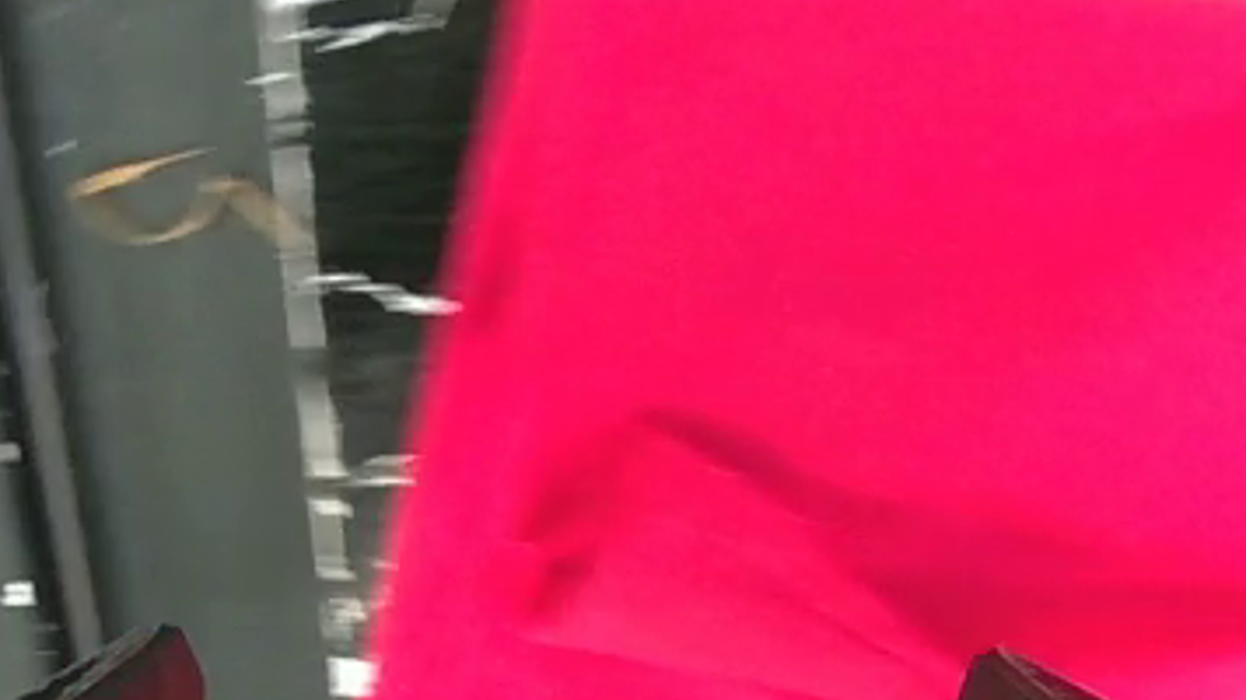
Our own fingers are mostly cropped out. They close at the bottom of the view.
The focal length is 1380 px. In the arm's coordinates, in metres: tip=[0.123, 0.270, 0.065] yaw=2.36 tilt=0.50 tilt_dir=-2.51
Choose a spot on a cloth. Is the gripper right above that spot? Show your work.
Cloth: at (943, 285)
Going straight down, the gripper lands at: (539, 509)
Error right in the image ≈ 0.055 m
Error up in the image ≈ 0.031 m
Image right, in the arm's axes = (cos(yaw), sin(yaw)) = (cos(2.36), sin(2.36)) = (-0.710, 0.704)
Image up, in the arm's axes = (-sin(yaw), cos(yaw)) = (-0.704, -0.710)
Move = error right × image right + error up × image up = 0.055 × (-0.710, 0.704) + 0.031 × (-0.704, -0.710) = (-0.061, 0.017) m
Target = tip + move = (0.123, 0.270) + (-0.061, 0.017) = (0.062, 0.287) m
Length of the move = √((-0.061)² + 0.017²) = 0.063 m
Lined up (within 0.02 m)? 0.063 ≥ 0.02, so no
